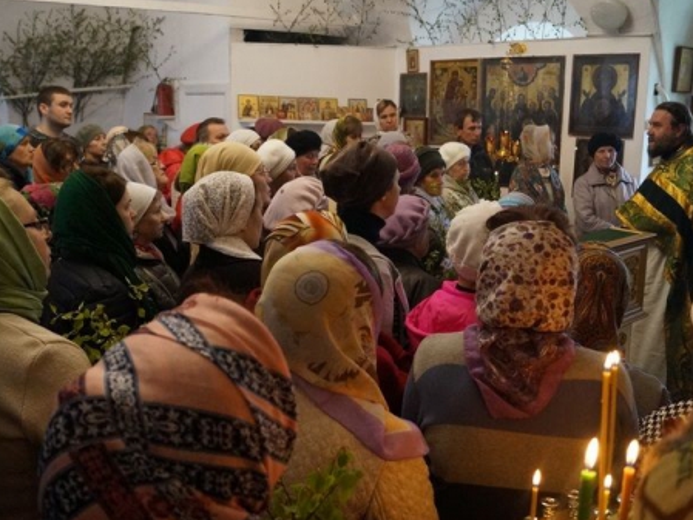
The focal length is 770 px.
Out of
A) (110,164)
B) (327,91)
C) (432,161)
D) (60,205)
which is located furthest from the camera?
(327,91)

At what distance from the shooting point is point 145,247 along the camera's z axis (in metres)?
3.58

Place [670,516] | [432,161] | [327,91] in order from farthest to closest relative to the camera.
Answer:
[327,91]
[432,161]
[670,516]

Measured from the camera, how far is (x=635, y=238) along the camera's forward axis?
4.20 m

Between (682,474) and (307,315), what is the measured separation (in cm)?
99

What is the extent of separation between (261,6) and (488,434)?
9.25 m

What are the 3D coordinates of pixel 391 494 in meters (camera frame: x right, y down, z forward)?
(0.09, 0.49, 1.64)

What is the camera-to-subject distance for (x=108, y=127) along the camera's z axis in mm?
11854

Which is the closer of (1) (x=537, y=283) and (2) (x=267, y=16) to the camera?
(1) (x=537, y=283)

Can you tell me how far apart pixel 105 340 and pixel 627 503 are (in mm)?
1945

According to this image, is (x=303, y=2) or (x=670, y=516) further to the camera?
(x=303, y=2)

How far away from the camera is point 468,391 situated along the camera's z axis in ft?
6.12

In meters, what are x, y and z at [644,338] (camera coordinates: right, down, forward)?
(1.87, 0.49, 4.91)

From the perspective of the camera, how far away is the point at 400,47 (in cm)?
1017

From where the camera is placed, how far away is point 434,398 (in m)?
1.90

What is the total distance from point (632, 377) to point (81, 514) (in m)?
1.57

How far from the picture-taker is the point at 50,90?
5.60 metres

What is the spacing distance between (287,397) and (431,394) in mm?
740

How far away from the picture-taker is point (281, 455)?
1.23 metres

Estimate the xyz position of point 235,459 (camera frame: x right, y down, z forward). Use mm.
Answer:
(-164, 294, 1146)

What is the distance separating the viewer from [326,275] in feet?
5.59

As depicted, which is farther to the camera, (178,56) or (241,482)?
(178,56)

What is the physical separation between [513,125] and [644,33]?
5.39 feet
